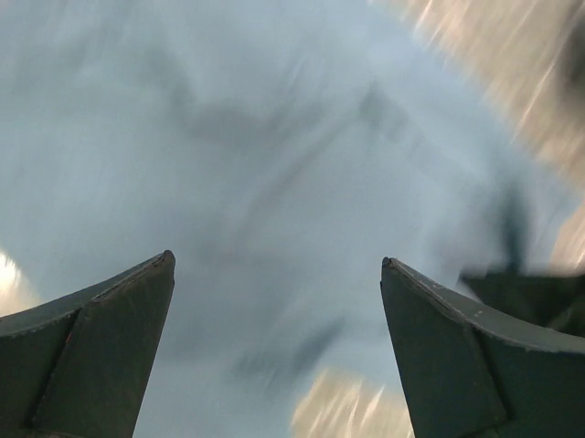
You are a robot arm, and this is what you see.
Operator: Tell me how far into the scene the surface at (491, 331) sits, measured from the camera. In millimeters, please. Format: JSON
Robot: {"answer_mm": 73}
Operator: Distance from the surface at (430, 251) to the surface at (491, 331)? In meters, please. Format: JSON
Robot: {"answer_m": 0.339}
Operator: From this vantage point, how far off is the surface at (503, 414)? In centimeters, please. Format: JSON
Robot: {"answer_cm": 6.5}
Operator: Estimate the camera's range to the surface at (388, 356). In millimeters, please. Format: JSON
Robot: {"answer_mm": 385}
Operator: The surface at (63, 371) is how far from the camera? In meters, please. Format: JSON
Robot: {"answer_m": 0.078}
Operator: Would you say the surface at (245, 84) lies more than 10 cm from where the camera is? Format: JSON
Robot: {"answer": true}
